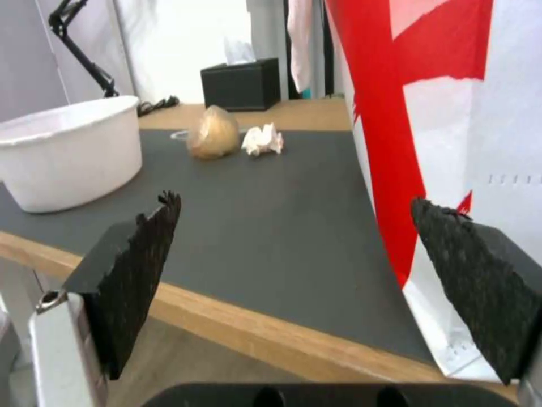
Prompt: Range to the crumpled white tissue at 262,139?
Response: 480 mm

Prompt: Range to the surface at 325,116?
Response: 645 mm

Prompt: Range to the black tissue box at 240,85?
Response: 771 mm

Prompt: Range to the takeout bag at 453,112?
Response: 135 mm

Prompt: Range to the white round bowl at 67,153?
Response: 379 mm

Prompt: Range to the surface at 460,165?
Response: 138 mm

